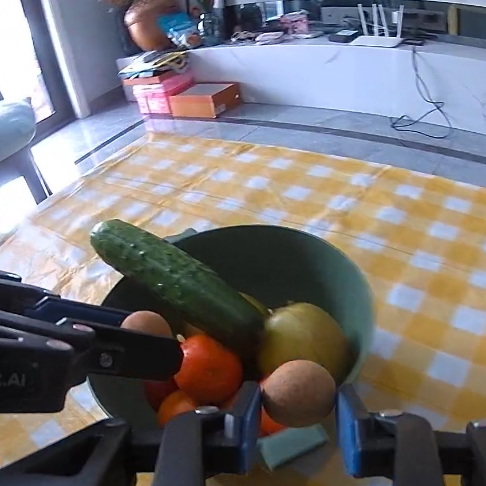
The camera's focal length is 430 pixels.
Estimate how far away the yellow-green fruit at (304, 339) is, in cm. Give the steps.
True span ≈ 5.6 cm
Opposite edges: (264, 339), (347, 340)
Span in pixels = sqrt((347 - 264)^2 + (340 - 339)^2) = 83 px
Distance from the camera = focal length * true span / span in pixels = 430 * 5.6 / 83 = 29.0 cm
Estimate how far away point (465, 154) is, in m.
1.400
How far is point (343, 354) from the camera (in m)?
0.285
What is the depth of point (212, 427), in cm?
10.4
